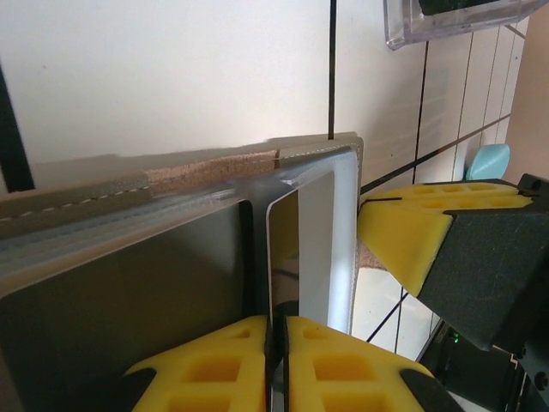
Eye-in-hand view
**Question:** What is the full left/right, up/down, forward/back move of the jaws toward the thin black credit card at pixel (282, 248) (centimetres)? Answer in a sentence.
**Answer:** The three-part move needed to put the fingertips on the thin black credit card at pixel (282, 248) is 0 centimetres right, 2 centimetres up and 1 centimetre forward.

